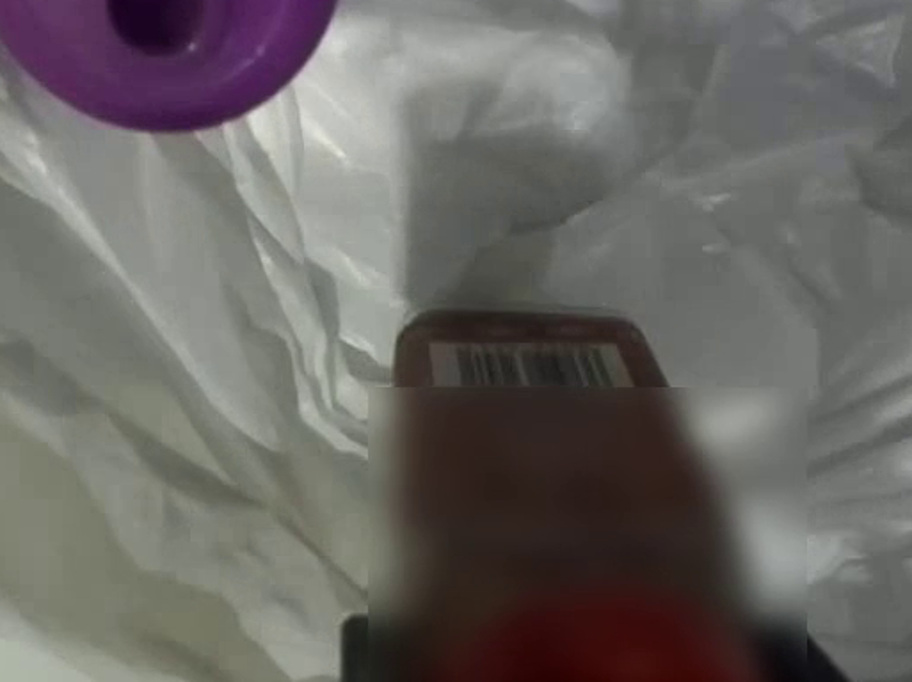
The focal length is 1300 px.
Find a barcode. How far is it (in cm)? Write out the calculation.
Location: (470, 364)
Endpoints: (432, 365), (624, 365)
Span in pixels = 624 - 432 = 192 px
Actual span ≈ 2.9 cm
Distance = focal length * actual span / span in pixels = 1300 * 2.9 / 192 = 19.6 cm
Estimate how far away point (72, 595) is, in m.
0.191
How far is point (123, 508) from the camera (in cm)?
20.3
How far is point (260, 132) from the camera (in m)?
0.211
